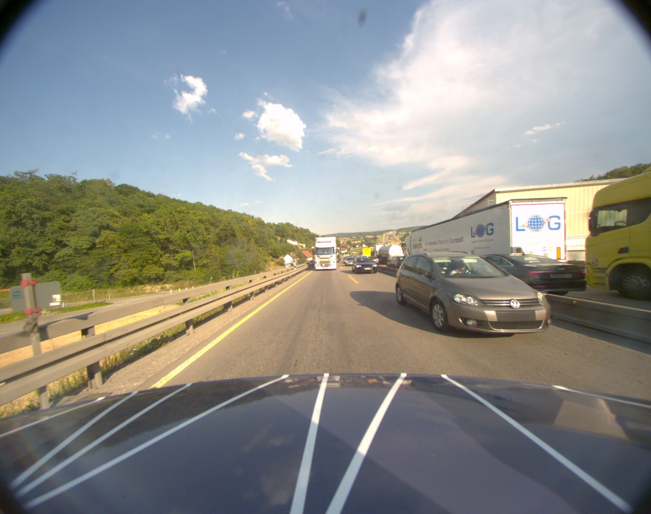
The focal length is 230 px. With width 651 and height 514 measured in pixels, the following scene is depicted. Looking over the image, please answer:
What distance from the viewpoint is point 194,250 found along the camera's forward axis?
76405mm

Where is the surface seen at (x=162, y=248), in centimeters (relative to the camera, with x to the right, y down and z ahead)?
(-5021, -341, 6970)

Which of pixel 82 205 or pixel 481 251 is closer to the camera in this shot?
pixel 481 251

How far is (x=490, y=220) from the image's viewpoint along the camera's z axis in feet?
40.0

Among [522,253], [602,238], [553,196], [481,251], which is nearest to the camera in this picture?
[602,238]

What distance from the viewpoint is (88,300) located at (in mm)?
51501

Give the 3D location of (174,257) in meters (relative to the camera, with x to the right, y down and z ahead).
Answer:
(-49.28, -0.63, 74.20)

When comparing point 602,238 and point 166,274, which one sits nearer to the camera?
point 602,238

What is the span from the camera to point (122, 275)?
191 feet

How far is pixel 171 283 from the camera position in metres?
67.9

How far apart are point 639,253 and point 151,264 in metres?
79.5

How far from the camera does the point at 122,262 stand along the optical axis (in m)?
57.7

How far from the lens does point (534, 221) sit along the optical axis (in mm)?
10805

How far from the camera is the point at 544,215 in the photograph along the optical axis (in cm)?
1077

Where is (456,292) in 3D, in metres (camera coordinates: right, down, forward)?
(2.55, 0.64, 4.48)

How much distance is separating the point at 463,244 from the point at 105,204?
84127 millimetres

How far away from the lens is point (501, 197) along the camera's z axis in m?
26.9

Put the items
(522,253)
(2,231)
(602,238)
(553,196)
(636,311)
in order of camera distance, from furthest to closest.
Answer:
(2,231) → (553,196) → (522,253) → (602,238) → (636,311)

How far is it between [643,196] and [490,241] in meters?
5.91

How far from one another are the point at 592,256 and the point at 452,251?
848cm

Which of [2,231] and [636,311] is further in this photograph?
[2,231]

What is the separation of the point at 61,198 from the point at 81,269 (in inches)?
985

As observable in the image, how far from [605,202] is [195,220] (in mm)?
85430
